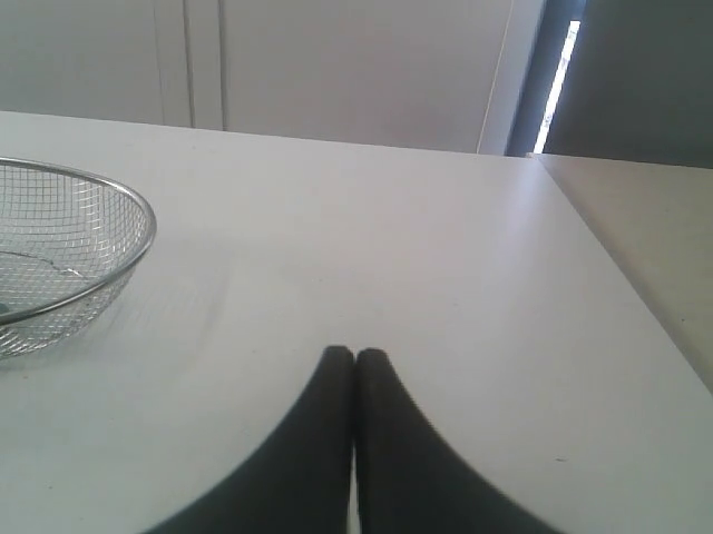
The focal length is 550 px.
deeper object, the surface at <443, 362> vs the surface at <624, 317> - The surface at <624, 317>
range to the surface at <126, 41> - 95 cm
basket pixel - <143, 228>
